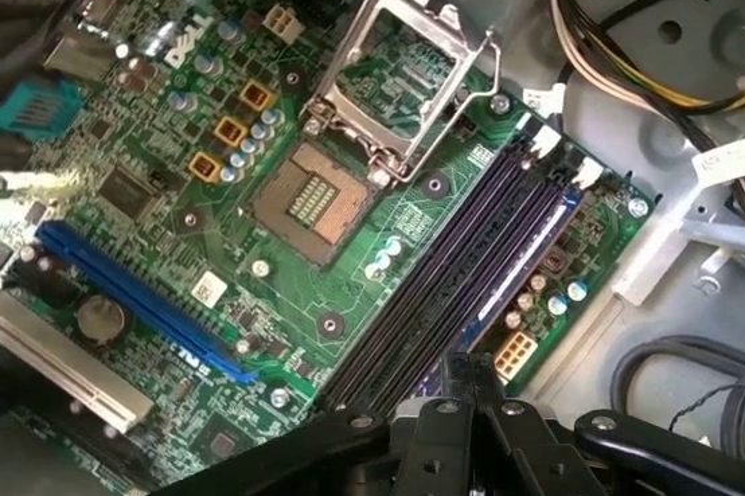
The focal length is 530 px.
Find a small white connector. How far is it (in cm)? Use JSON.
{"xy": [283, 22], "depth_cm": 21.2}
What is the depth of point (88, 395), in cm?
21.7
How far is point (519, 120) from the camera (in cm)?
22.3
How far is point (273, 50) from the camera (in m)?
0.224
